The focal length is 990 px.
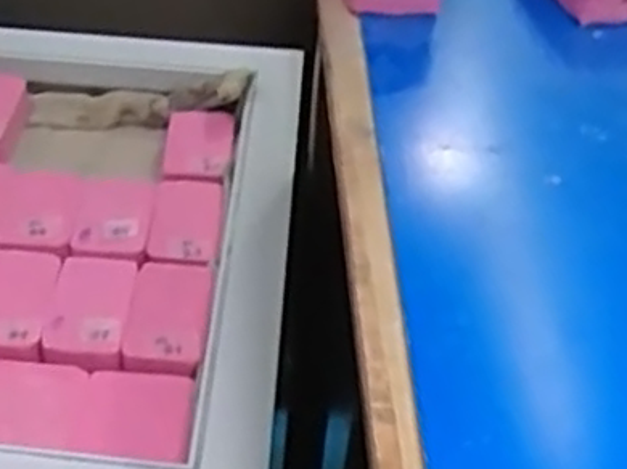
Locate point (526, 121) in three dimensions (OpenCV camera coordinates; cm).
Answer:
(8.9, -4.8, 42.3)

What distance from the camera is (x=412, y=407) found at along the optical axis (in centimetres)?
30.8

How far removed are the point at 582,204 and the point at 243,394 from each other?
20.4 centimetres

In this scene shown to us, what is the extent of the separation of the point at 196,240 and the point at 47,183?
0.11m

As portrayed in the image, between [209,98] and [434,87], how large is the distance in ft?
0.96

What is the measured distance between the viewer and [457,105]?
0.43 m

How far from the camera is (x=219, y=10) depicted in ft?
2.94

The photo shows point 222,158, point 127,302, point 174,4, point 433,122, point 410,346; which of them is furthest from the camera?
point 174,4

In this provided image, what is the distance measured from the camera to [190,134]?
0.69m

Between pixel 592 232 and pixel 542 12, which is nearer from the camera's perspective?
pixel 592 232

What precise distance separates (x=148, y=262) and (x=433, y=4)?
22.6cm

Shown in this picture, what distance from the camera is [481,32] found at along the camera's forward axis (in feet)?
1.55

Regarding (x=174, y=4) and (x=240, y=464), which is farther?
(x=174, y=4)

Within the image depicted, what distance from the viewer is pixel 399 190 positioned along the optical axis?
0.38m

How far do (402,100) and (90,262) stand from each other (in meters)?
0.24

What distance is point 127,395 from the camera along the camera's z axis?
0.52 m

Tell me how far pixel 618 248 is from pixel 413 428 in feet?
0.38

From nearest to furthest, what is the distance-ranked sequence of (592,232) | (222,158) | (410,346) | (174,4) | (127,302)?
(410,346) → (592,232) → (127,302) → (222,158) → (174,4)

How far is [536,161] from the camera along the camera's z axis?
402mm

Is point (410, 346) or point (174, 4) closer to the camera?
point (410, 346)

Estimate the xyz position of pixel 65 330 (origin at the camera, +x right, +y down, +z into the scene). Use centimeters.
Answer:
(-13.7, 5.3, 53.8)

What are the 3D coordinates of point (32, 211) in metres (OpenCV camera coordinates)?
(-0.174, -0.014, 0.599)

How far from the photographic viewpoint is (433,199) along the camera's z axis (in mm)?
373
